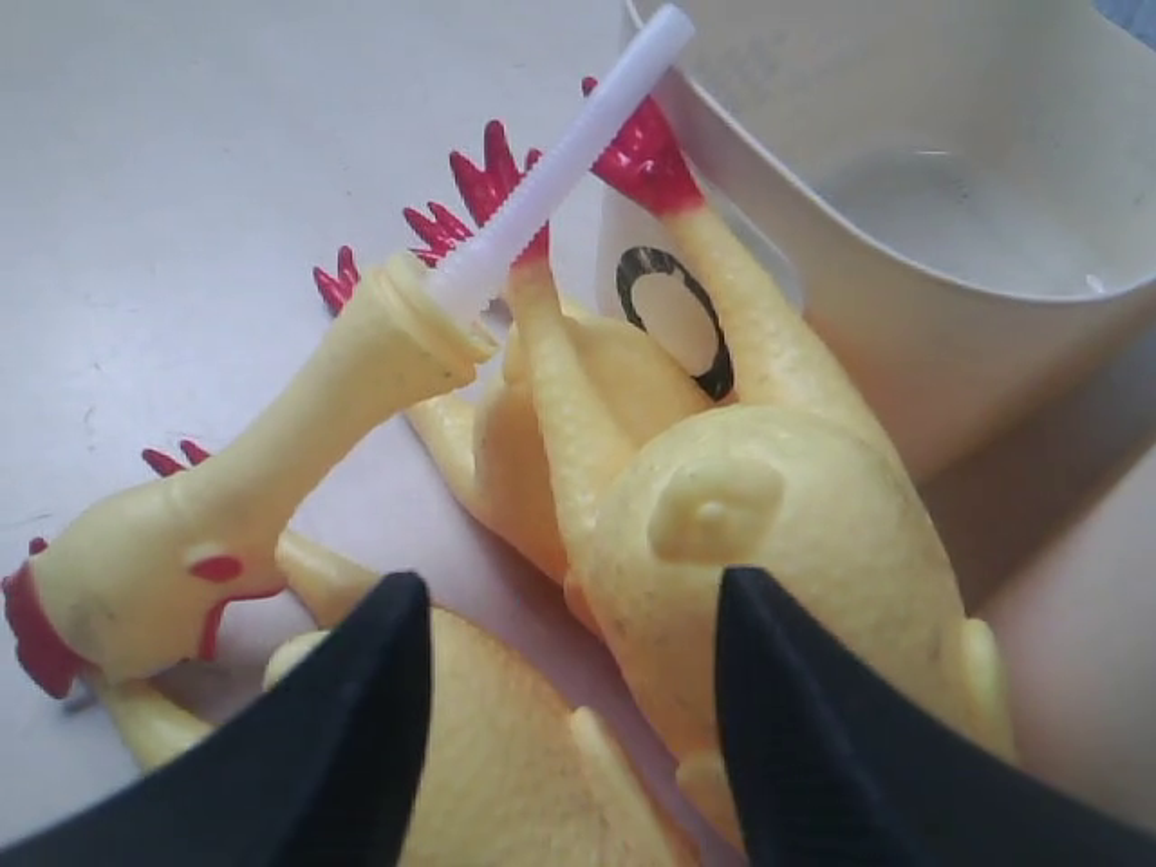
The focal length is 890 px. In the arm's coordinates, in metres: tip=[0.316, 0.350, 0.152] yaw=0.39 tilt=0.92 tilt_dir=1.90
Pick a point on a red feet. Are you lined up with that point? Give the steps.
Red feet: at (643, 167)
Going straight down, the gripper lands at: (528, 771)
Error right in the picture ≈ 0.025 m
Error up in the picture ≈ 0.150 m
Picture right, in the arm's axes = (cos(yaw), sin(yaw)) = (cos(0.39), sin(0.39)) = (0.925, 0.380)
Picture up, in the arm's axes = (-sin(yaw), cos(yaw)) = (-0.380, 0.925)
Move = error right × picture right + error up × picture up = 0.025 × (0.925, 0.380) + 0.150 × (-0.380, 0.925) = (-0.034, 0.148) m
New position = tip + move = (0.316, 0.350) + (-0.034, 0.148) = (0.282, 0.498) m
Length of the move = √((-0.034)² + 0.148²) = 0.152 m
Lined up (within 0.02 m)? 0.152 ≥ 0.02, so no
